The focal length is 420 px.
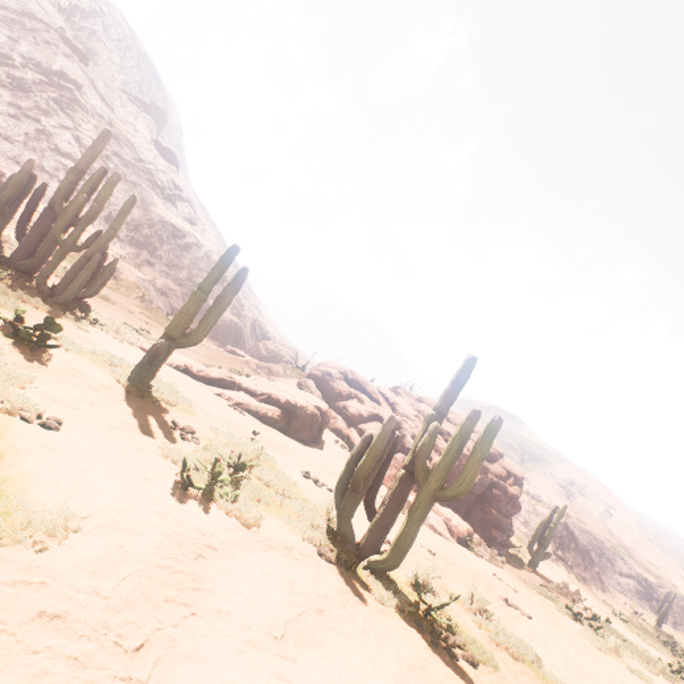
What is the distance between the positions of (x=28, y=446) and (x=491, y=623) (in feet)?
24.4

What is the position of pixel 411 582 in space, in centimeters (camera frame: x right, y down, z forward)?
(116, 404, 700)

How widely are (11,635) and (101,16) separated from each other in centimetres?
8973

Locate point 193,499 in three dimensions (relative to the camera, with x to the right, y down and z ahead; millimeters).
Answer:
(-1857, 1982, 5225)

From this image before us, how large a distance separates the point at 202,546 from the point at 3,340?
4793mm

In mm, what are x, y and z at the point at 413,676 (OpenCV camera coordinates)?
(740, 3456, 4298)

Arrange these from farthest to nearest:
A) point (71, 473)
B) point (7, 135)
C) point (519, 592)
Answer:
point (7, 135) > point (519, 592) > point (71, 473)

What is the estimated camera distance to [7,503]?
123 inches

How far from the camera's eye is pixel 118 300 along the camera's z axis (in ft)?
75.8

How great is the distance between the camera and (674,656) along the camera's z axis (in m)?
20.6

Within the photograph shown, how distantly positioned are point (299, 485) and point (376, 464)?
2948mm

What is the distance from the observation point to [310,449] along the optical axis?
559 inches

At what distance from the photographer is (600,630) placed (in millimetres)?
12882

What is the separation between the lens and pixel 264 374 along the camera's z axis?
2345cm

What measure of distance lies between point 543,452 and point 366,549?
77485 mm

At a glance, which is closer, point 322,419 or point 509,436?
point 322,419

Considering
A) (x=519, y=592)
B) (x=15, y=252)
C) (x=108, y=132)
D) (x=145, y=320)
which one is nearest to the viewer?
(x=519, y=592)

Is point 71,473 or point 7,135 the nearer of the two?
point 71,473

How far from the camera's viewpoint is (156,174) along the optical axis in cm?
5222

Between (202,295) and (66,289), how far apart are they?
5.95m

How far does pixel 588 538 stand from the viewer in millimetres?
53025

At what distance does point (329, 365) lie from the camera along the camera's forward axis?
22787 mm

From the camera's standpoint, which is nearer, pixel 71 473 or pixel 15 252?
pixel 71 473
